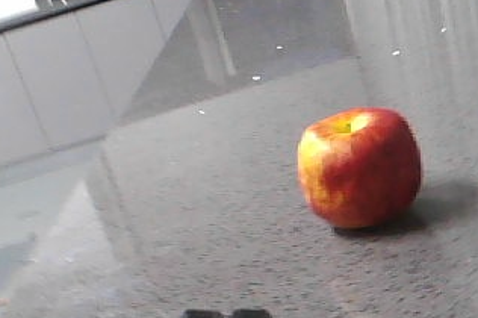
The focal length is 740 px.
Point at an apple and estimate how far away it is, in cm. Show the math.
Position in the image: (360, 171)
Endpoints: (301, 187), (417, 148)
Span in the image = sqrt((417 - 301)**2 + (187 - 148)**2) = 122 px
True span ~ 6.8 cm
Depth = focal length * true span / span in the image = 740 * 6.8 / 122 = 41.2 cm
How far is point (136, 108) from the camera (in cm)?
95.0
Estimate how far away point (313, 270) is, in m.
0.411
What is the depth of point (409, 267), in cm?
38.3
